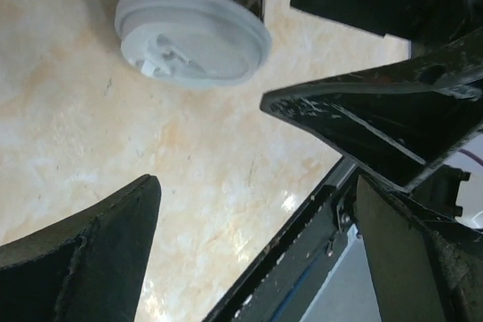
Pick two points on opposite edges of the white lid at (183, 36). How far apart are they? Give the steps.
Actual size ≈ 8.5 cm
Endpoints: (115, 22), (267, 55)
Size in pixels = √((267 − 115)² + (55 − 22)²) = 156 px
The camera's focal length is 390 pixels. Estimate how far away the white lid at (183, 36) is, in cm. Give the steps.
Depth = focal length × actual size ÷ size in pixels = 390 × 8.5 ÷ 156 = 21.2 cm
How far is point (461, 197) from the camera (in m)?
0.48
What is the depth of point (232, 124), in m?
0.34
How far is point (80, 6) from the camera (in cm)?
21.7
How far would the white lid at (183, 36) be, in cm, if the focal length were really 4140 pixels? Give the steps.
Depth = focal length × actual size ÷ size in pixels = 4140 × 8.5 ÷ 156 = 225.6 cm
